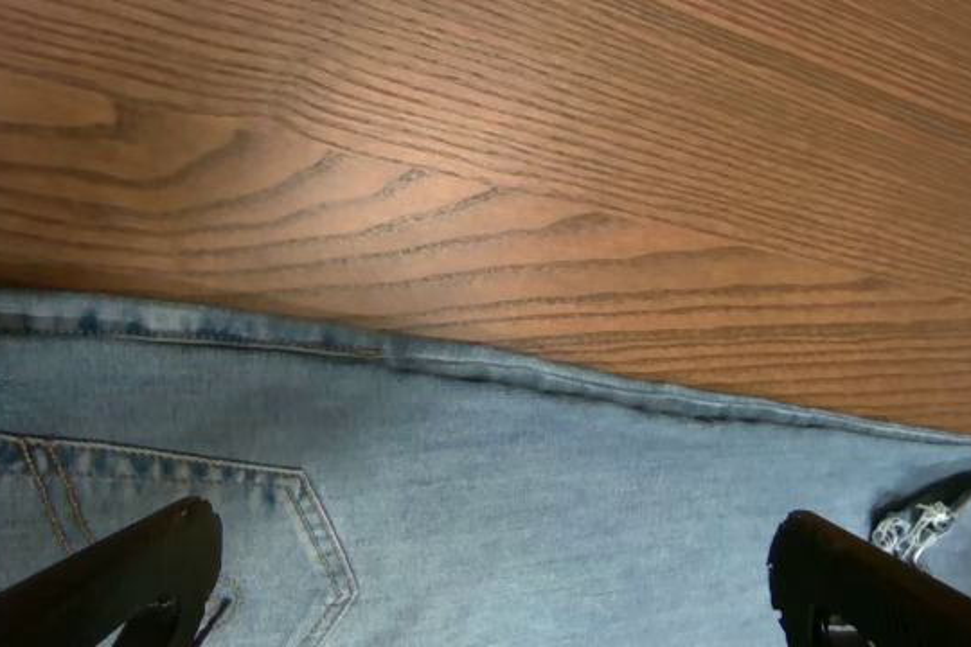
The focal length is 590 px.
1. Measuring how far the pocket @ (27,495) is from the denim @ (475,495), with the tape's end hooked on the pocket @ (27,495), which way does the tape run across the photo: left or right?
right
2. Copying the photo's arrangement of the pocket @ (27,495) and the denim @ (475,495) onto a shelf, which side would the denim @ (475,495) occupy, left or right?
right
